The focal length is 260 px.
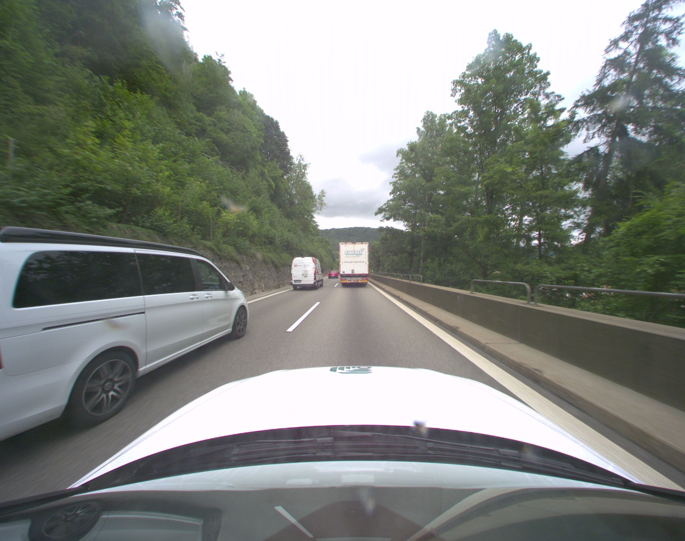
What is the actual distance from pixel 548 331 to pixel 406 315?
15.3 feet

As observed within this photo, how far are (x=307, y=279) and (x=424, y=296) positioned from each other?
986 centimetres

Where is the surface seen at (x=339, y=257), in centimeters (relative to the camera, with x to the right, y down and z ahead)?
(-64, -92, 2169)

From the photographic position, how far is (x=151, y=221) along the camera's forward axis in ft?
29.3

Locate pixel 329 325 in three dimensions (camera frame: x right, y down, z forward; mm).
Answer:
(-505, 1530, 7099)

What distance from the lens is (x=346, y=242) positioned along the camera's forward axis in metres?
21.7

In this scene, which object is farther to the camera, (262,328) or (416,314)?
(416,314)

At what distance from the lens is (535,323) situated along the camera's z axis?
14.5ft

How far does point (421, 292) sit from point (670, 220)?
772 cm

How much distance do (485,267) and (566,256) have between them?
32.6 ft

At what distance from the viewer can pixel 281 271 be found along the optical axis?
23.4m

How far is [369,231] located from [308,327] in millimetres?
15766

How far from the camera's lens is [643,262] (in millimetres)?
7332

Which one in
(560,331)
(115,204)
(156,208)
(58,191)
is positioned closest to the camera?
(560,331)

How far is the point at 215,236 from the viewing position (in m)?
13.6

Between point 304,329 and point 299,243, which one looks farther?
point 299,243

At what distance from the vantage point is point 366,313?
349 inches

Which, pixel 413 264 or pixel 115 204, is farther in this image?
pixel 413 264

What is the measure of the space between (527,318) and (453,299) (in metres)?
3.38

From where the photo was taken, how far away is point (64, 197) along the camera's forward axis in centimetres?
609

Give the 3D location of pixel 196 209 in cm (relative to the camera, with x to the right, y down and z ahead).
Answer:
(-705, -275, 1202)

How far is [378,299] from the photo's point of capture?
13.0m

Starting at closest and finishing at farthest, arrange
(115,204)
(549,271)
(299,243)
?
(115,204), (549,271), (299,243)
